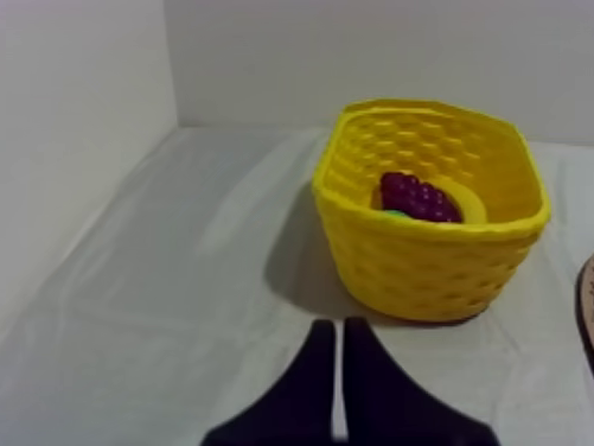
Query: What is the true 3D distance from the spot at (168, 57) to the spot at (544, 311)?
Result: ~62.7 centimeters
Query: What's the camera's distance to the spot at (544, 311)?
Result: ~34.7 centimeters
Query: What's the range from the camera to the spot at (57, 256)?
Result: ~46.1 centimeters
